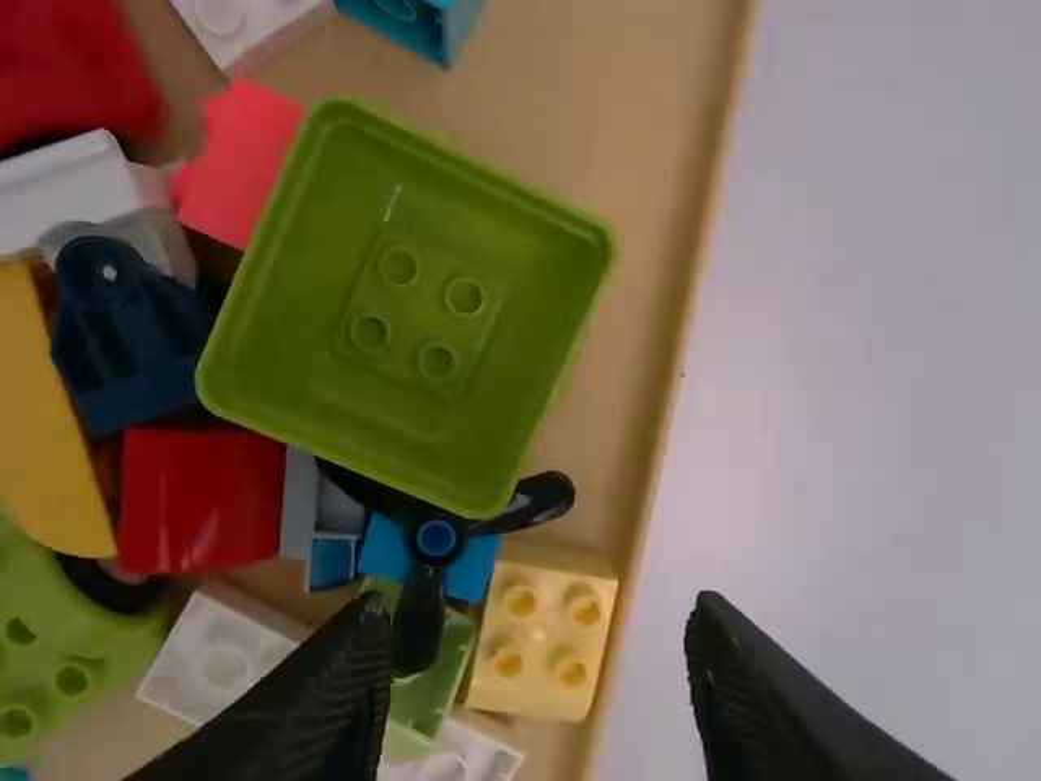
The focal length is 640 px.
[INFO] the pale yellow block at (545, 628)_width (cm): 3.3
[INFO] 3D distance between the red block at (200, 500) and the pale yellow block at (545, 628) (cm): 8.8
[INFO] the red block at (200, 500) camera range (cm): 14.1
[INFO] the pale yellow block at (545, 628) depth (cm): 16.1
